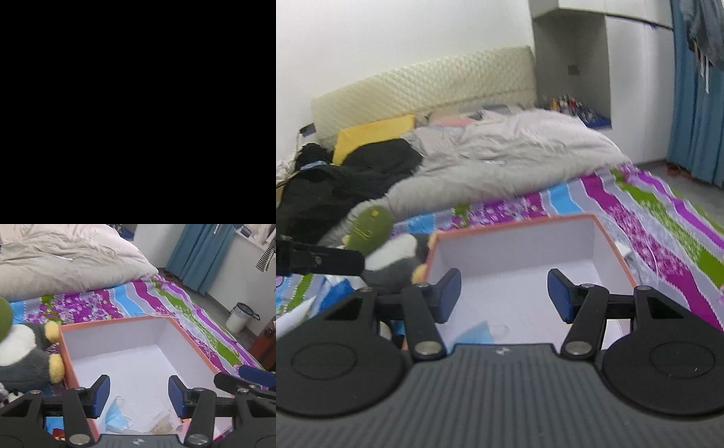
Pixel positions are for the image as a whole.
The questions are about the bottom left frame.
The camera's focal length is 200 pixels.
Quick one: depth of the grey plush penguin at [13, 352]?
=> 332 millimeters
For point [255, 328] and the orange-walled white cardboard box at [139, 336], how much farther from the camera is the first?
=> 1463 millimeters
Which sits closer to the camera, point [155, 270] or point [101, 423], in this frame?
=> Point [101, 423]
Need to know the nearer one: point [258, 306] or point [135, 402].
=> Point [135, 402]
From where this photo was taken, how far away is point [6, 313]?
=> 338 millimeters
So how far away from us is point [39, 253] in this picture?
=> 671 millimeters
What's the distance between point [255, 328] and point [39, 253]?
=> 2211 millimeters
How far is it from the orange-walled white cardboard box at [139, 336] over to the grey plush penguin at [13, 352]?
=> 333 millimeters
